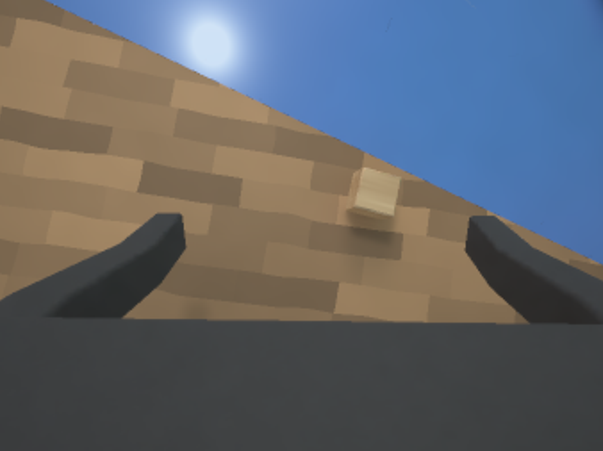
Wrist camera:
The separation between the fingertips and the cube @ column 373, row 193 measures 5.2 cm.
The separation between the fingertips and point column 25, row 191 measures 13.6 cm.
